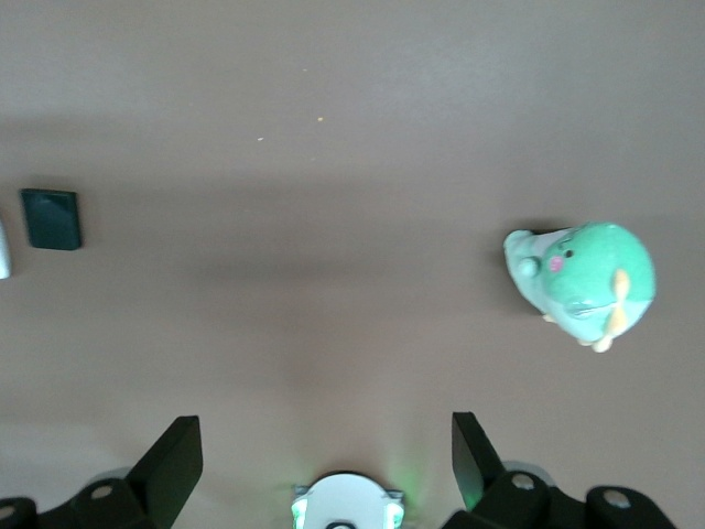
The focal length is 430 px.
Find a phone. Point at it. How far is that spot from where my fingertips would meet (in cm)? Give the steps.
Where the fingertips would meet: at (327, 421), depth ≈ 16.4 cm
Phone: at (51, 218), depth ≈ 58.7 cm
Forward = object depth - fingertip depth = 58.7 - 16.4 = 42.3 cm
Right of the fingertips ≈ -41.2 cm
Down from the fingertips ≈ -12.6 cm
Straight-line distance = √(forward² + right² + down²) = √(42.3² + (-41.2)² + (-12.6)²) = 60.4 cm
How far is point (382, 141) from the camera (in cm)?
54.2
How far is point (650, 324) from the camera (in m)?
0.60
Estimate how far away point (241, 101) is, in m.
0.54
